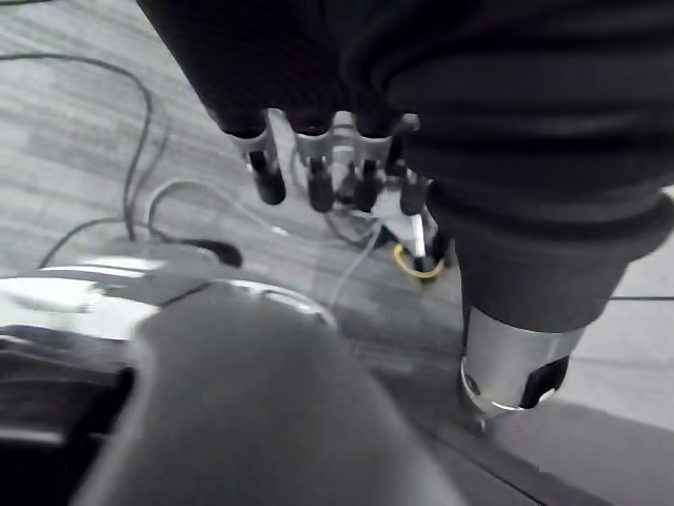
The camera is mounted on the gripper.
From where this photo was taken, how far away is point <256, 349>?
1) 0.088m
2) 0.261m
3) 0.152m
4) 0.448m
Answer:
3)
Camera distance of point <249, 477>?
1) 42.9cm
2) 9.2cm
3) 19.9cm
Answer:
2)
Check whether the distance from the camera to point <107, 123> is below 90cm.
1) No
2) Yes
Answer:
2)
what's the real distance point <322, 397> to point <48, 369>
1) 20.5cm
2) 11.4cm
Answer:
2)
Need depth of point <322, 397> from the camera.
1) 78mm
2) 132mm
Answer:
2)
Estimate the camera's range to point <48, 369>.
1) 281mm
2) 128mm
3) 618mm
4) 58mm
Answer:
2)
